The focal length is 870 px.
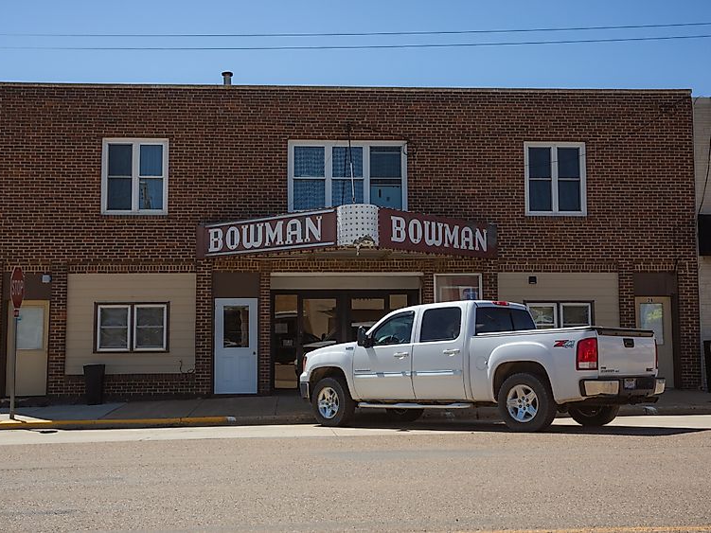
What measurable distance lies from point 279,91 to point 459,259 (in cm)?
548

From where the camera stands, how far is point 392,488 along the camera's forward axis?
25.4ft

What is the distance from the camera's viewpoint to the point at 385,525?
6335 mm

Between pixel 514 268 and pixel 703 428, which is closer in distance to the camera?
pixel 703 428

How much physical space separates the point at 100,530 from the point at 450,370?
7.11 metres

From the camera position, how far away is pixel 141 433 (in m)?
14.0

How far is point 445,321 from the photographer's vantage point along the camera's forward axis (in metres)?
13.0

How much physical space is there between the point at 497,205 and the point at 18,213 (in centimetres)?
1046

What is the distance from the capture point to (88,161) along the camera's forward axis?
61.9 feet

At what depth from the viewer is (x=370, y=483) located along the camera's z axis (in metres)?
8.00

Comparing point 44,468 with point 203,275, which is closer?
point 44,468

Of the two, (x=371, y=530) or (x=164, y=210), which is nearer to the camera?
(x=371, y=530)

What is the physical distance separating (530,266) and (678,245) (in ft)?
11.3

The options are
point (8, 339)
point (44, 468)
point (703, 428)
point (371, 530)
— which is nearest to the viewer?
point (371, 530)

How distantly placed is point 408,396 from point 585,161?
900cm

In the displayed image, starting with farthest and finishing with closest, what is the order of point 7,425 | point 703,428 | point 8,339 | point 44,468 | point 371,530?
point 8,339 → point 7,425 → point 703,428 → point 44,468 → point 371,530

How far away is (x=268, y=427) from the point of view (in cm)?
1459

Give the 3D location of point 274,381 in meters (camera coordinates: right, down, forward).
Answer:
(-1.83, 2.59, 19.50)

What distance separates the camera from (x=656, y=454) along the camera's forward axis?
9.45 metres

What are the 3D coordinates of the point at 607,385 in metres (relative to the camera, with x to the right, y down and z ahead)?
(3.34, 1.58, 11.58)

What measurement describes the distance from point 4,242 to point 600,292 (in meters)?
13.1

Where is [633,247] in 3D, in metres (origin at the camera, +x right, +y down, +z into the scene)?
(6.26, -0.43, 19.62)

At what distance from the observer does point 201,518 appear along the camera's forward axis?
6679mm
